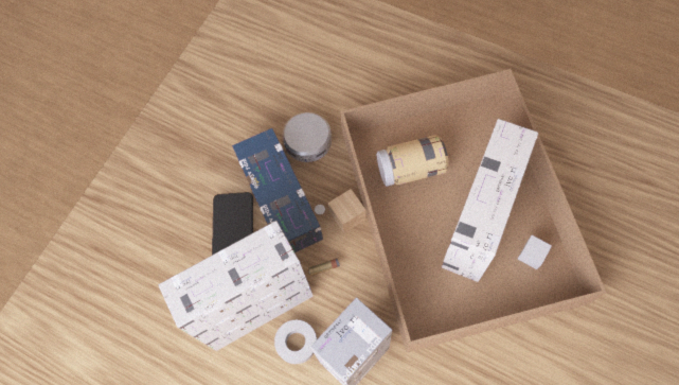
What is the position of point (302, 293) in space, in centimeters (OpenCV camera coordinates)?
(-5.7, 15.5, 95.4)

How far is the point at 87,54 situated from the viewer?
2299mm

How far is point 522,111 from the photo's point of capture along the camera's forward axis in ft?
3.412

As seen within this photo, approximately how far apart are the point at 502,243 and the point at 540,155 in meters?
0.156

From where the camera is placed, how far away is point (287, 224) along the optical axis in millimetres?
979

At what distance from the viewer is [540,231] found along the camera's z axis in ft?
3.352

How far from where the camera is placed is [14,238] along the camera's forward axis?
203.5 cm

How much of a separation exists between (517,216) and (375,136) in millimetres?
280

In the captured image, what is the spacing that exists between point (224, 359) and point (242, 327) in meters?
0.075

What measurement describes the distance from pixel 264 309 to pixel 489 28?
5.486 ft

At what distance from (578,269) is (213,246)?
590 millimetres

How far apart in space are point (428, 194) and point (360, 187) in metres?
0.122

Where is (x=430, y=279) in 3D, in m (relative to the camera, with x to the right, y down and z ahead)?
(0.147, 0.140, 1.001)

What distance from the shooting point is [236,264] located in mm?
810

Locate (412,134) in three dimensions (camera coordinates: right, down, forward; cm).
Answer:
(13.0, -10.3, 110.2)

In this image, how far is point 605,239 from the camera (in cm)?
101.5

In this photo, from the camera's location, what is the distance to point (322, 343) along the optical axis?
31.83 inches

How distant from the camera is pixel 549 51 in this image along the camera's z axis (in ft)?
7.219
